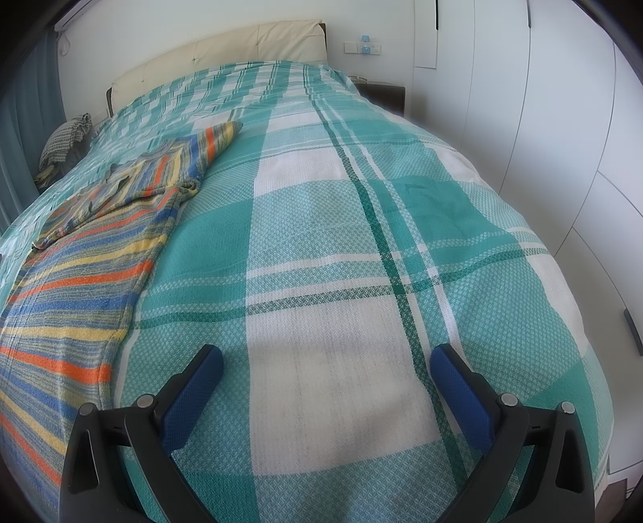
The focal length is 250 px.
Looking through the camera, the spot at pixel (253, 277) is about 12.6cm away.
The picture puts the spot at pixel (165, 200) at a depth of 18.1cm.
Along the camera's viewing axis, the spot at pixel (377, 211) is 15.4cm out.
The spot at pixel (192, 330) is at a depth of 10.7cm.
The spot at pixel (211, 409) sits 8.3cm from the camera.
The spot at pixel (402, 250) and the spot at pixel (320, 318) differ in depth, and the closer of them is the spot at pixel (320, 318).
